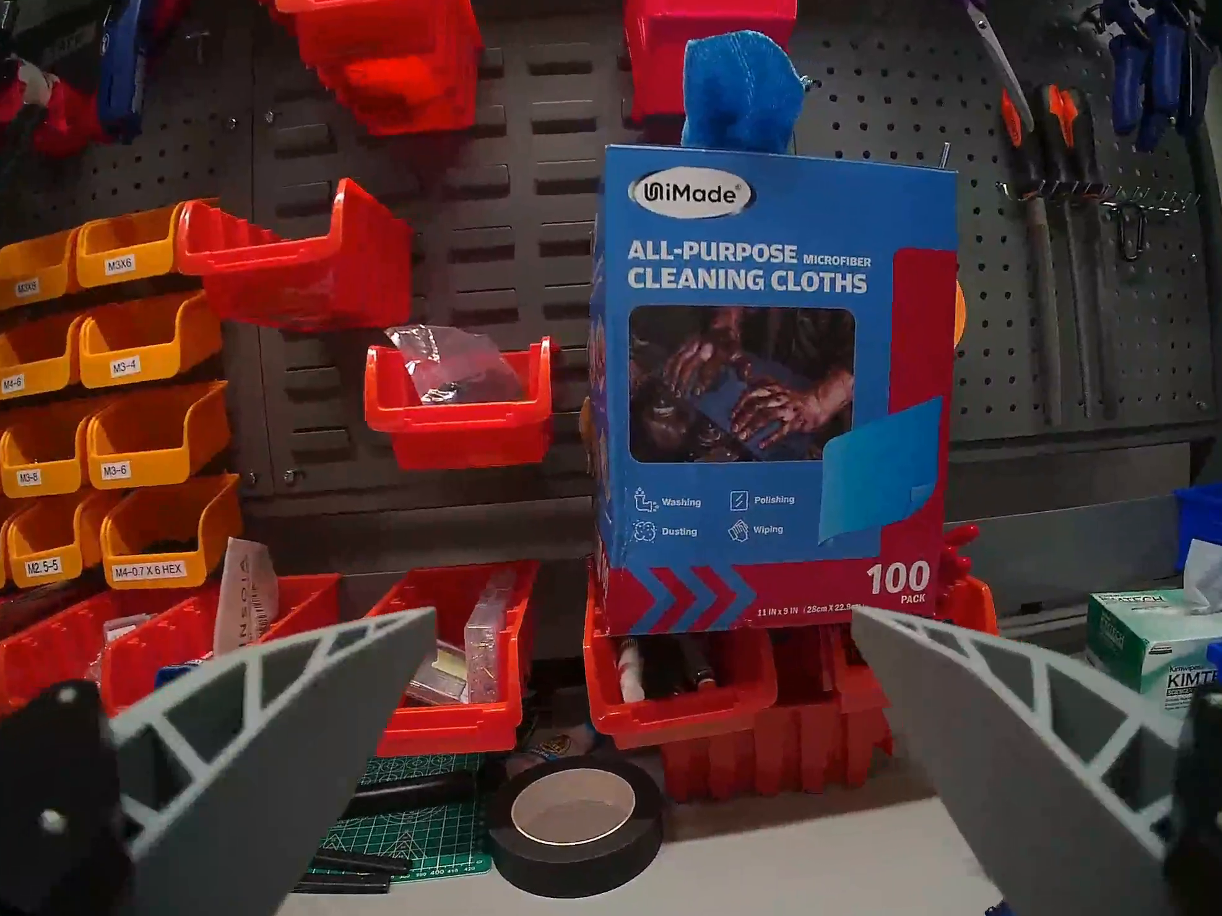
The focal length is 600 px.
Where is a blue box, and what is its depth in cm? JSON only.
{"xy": [772, 300], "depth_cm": 28.4}
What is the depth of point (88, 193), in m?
0.448
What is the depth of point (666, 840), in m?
0.363
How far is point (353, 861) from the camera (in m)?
0.337
